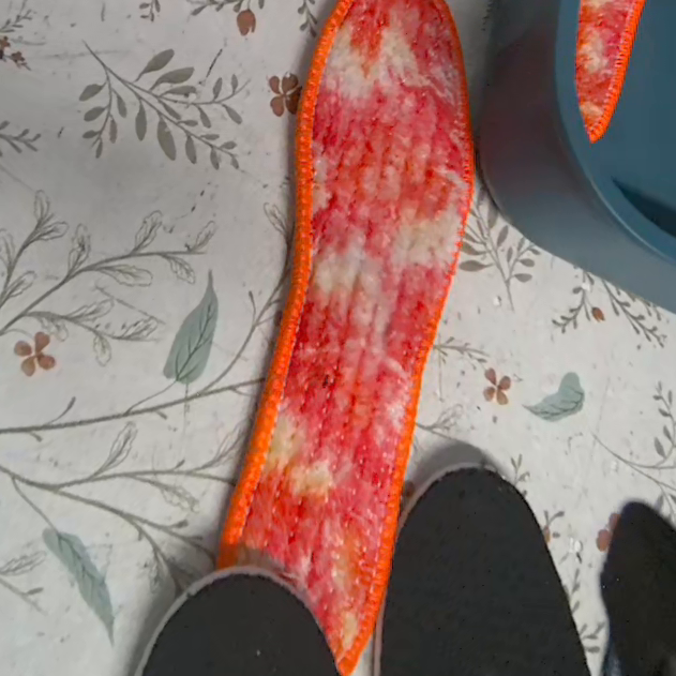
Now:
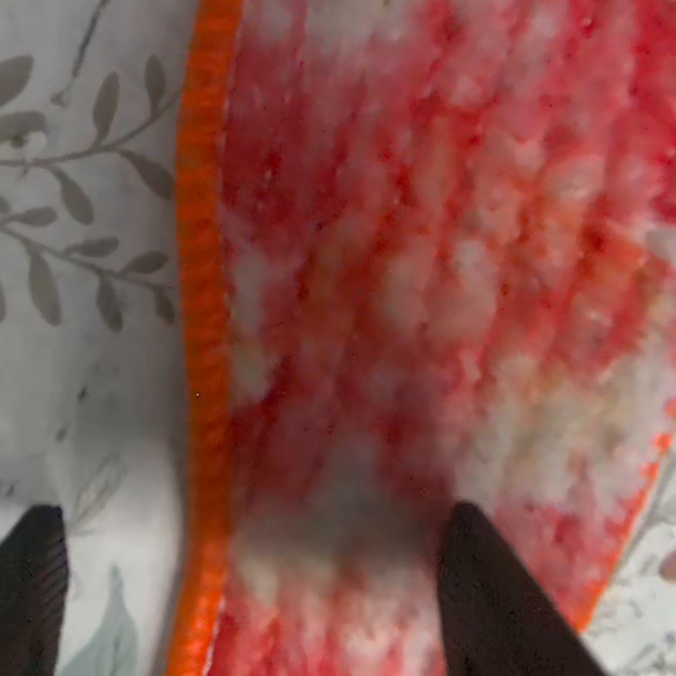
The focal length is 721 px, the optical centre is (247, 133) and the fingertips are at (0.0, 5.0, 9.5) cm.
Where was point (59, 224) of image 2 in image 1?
[198, 126]
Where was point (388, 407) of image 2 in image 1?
[366, 221]
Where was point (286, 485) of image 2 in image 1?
[333, 245]
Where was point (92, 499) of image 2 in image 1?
[203, 238]
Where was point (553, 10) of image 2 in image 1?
[410, 99]
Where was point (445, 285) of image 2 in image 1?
[383, 180]
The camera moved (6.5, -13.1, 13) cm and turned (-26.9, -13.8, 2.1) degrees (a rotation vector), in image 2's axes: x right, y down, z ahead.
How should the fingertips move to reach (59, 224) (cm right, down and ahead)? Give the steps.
In image 1: (198, 126)
Lens distortion: small
Without the rotation = (198, 126) rotated by (26.9, 13.8, -2.1) degrees = (374, -248)
Shift in y = -248 − 224 = -472 px
Pixels from centre = -248 − 133 = -381 px
Depth = (focal length × move down − pixels from centre × move ahead) ÷ shift = (721 × (-13.1) − (-381) × 13) ÷ (-472) = (-9445.1 − (-4953)) ÷ (-472) = -4492.1 ÷ (-472) = 9.5 cm
Right of the camera = (x − centre x) × depth ÷ focal length = (59 − 247) × 9.5 ÷ 721 = -2.5 cm
Down from the camera = (y − centre y) × depth ÷ focal length = (224 − 133) × 9.5 ÷ 721 = 1.2 cm
Offset = (right, down, depth) − fingertips = (-2.5, 1.2, 9.5) − (0.0, 5.0, 9.5) = (-2.5, -3.8, 0.0) cm
Would closing now pinch that exact spot? no
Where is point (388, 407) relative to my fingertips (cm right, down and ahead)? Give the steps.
In image 1: (366, 221)
Lens distortion: small
Without the rotation = (366, 221) rotated by (26.9, 13.8, -2.1) degrees = (569, -146)
Shift in y = -146 − 407 = -553 px
Pixels from centre = -146 − 133 = -279 px
Depth = (focal length × move down − pixels from centre × move ahead) ÷ shift = (721 × (-13.1) − (-279) × 13) ÷ (-553) = (-9445.1 − (-3627)) ÷ (-553) = -5818.1 ÷ (-553) = 10.5 cm
Right of the camera ≈ 2.0 cm
Down from the camera ≈ 3.7 cm
Offset = (right, down, depth) − fingertips = (2.0, 3.7, 10.5) − (0.0, 5.0, 9.5) = (2.0, -1.3, 1.0) cm
Would closing now pinch that exact spot? maybe
